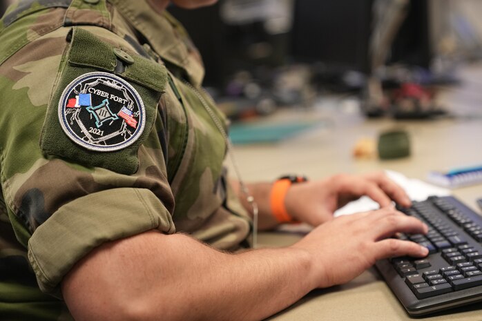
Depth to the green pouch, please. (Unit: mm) 751 millimetres.
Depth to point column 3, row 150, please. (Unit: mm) 757 millimetres.
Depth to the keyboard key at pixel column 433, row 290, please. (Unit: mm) 794 millimetres.
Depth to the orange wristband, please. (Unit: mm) 1072 millimetres.
